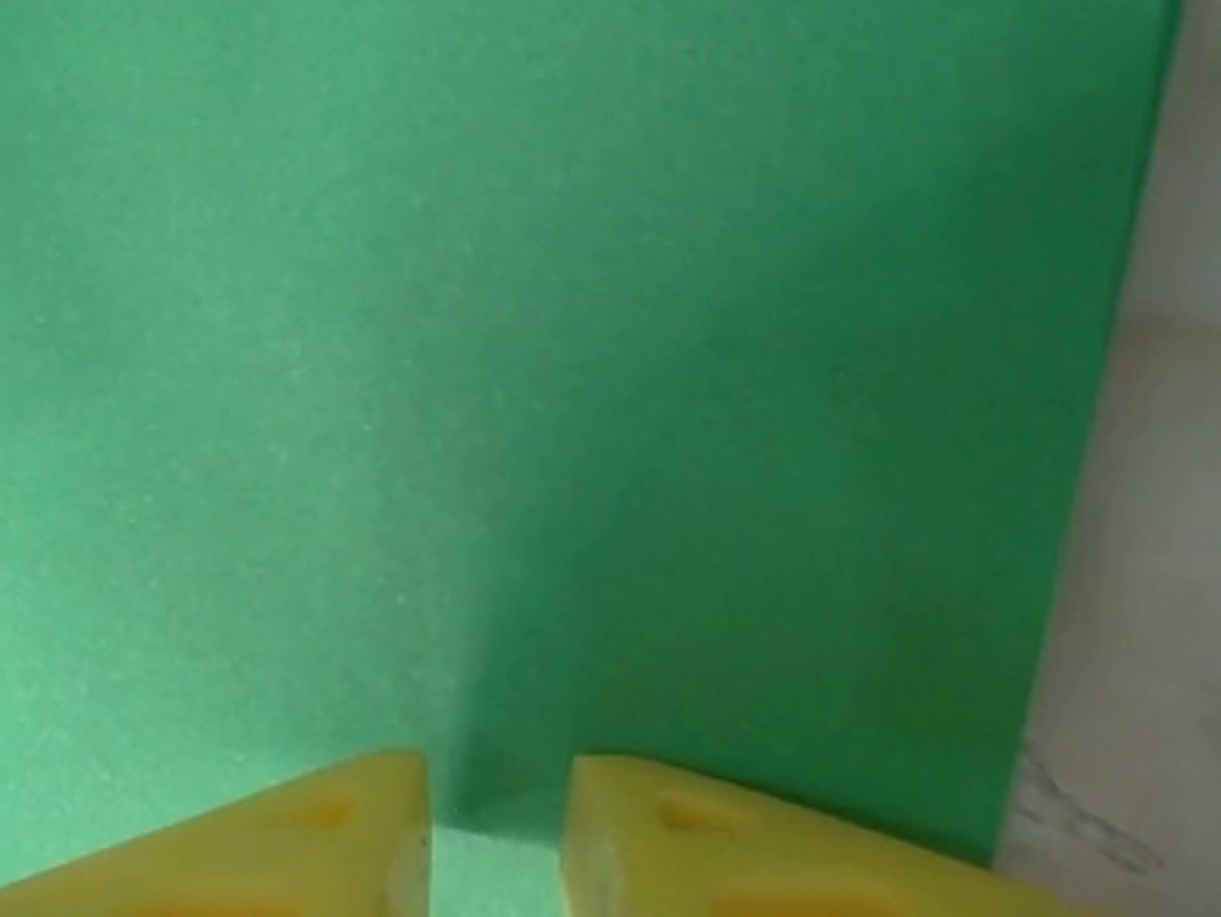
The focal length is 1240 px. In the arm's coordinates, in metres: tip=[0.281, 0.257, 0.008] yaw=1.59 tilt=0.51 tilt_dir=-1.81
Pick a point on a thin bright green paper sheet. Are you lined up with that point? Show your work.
Thin bright green paper sheet: pixel (508, 64)
Going straight down, the gripper lands at: (514, 806)
Gap right in the image ≈ 0.001 m
Gap up in the image ≈ 0.056 m
Image right, in the arm's axes = (cos(yaw), sin(yaw)) = (cos(1.59), sin(1.59)) = (-0.019, 1.000)
Image up, in the arm's axes = (-sin(yaw), cos(yaw)) = (-1.000, -0.019)
Move = gap right · image right + gap up · image up = 0.001 · (-0.019, 1.000) + 0.056 · (-1.000, -0.019) = (-0.056, 0.000) m
Goal = tip + move = (0.281, 0.257) + (-0.056, 0.000) = (0.225, 0.257) m
Distance to move = √((-0.056)² + 0.000²) = 0.056 m
Lined up (within 0.02 m)? 0.056 ≥ 0.02, so no
